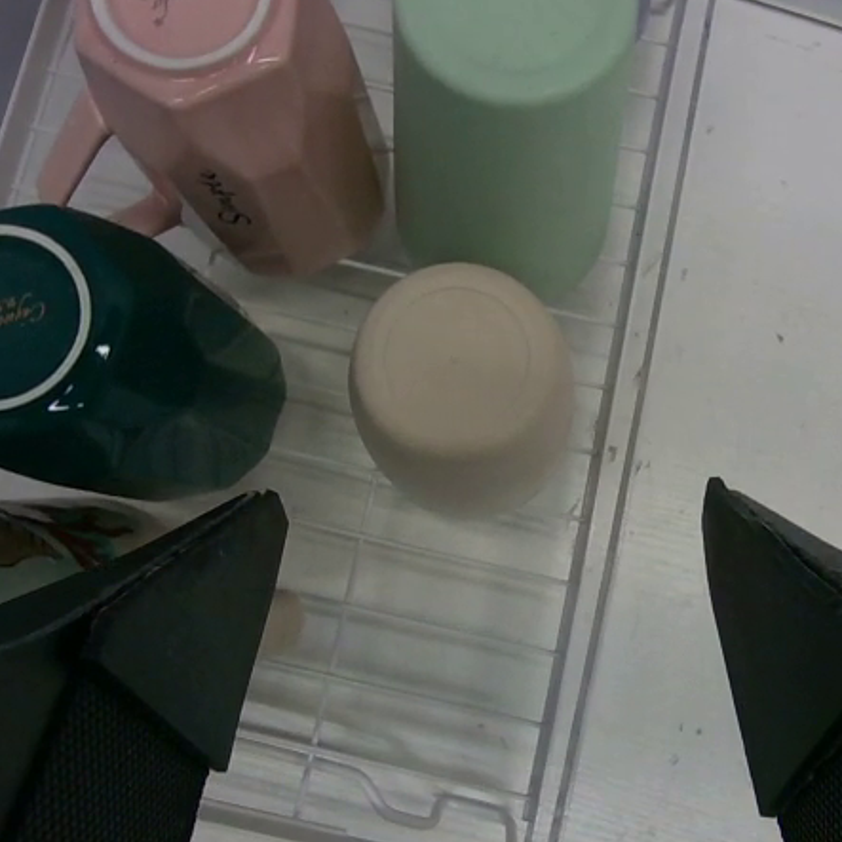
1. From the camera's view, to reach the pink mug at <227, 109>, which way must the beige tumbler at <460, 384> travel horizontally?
left
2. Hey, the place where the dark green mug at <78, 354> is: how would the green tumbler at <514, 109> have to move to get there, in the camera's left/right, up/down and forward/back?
10.5 centimetres to the left, 5.8 centimetres down and 0.2 centimetres forward
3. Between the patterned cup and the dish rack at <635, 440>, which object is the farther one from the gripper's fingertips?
the dish rack
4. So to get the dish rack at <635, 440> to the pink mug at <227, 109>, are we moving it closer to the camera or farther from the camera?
closer
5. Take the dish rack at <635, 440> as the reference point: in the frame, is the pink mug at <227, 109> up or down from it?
up
